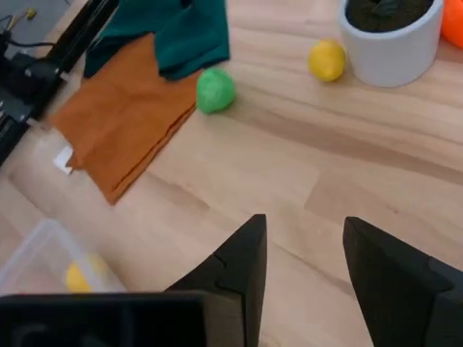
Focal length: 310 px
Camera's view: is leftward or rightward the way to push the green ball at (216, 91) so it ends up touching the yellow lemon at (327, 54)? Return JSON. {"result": "rightward"}
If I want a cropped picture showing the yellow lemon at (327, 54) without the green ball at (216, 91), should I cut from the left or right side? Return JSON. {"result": "left"}
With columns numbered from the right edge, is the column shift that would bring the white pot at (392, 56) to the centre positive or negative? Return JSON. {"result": "positive"}
